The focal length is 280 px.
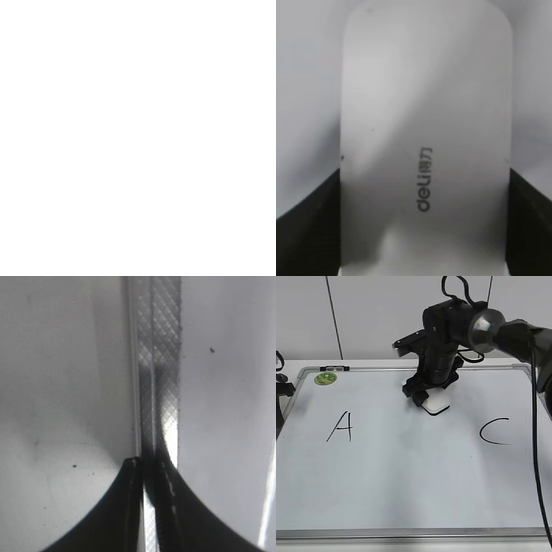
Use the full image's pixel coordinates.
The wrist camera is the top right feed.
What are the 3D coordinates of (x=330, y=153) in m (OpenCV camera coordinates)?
(-0.040, 0.007, 0.137)

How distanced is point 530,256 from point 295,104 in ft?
0.379

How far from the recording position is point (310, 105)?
135mm

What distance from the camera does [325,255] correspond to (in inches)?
3.59

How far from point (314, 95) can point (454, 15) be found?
7.7 centimetres

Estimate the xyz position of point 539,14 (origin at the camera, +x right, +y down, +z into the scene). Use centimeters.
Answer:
(6.2, -6.1, 13.6)

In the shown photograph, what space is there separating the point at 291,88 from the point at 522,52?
113mm

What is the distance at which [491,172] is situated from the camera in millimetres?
98

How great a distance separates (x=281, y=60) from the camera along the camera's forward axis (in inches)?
5.24

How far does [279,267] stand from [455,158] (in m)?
0.058

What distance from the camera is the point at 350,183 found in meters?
0.100

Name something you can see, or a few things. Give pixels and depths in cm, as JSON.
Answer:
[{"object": "eraser", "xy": [425, 86], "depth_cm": 9.4}]

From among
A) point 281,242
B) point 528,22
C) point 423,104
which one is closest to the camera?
point 281,242

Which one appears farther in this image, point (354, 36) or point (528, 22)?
point (528, 22)

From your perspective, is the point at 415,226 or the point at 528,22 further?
the point at 528,22

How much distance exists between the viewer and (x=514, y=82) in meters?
0.137

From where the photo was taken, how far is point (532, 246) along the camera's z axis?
0.266 feet

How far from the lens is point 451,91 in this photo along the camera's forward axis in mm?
94
